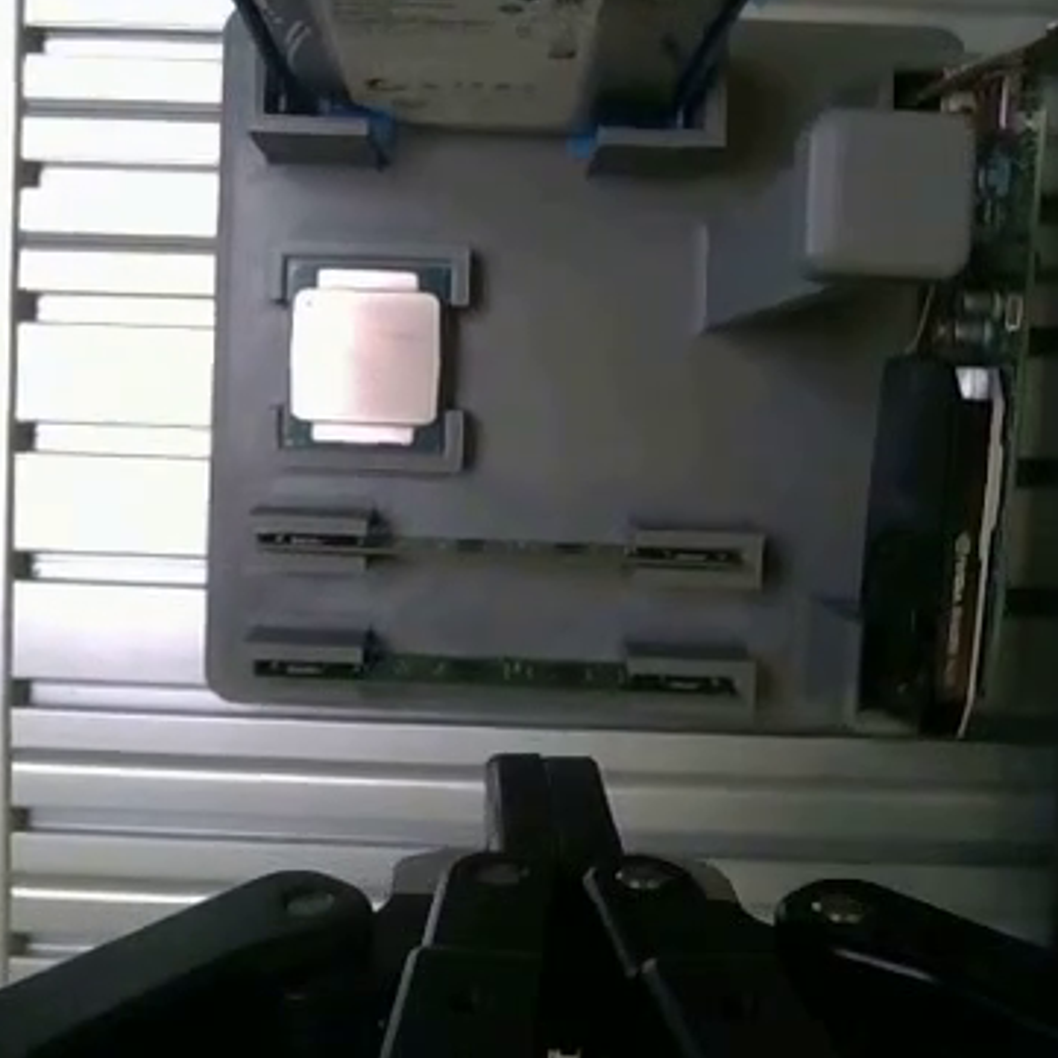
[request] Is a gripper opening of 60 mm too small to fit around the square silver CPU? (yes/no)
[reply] No.
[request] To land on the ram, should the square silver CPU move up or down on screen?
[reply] Down.
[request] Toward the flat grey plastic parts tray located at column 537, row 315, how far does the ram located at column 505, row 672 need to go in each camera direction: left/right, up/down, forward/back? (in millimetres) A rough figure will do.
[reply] Right by 9 mm, up by 106 mm, back by 5 mm.
